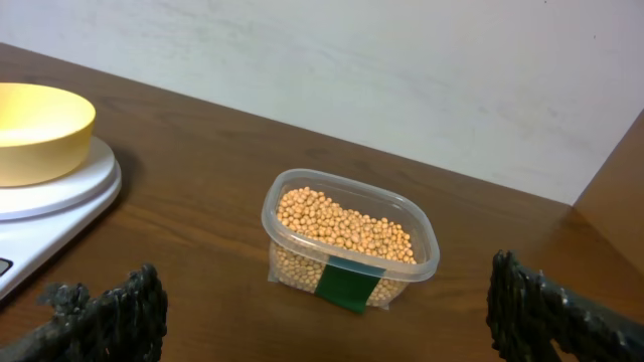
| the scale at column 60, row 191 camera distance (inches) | 10.7 |
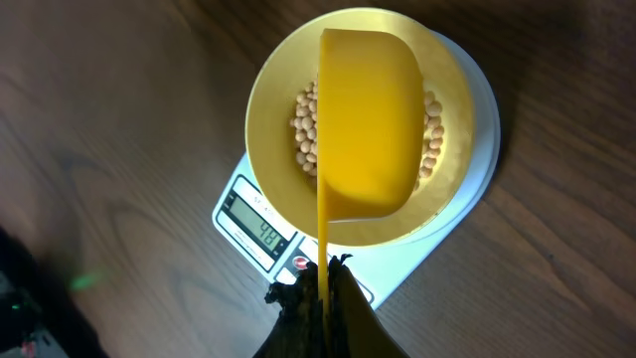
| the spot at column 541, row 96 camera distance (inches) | 7.8 |
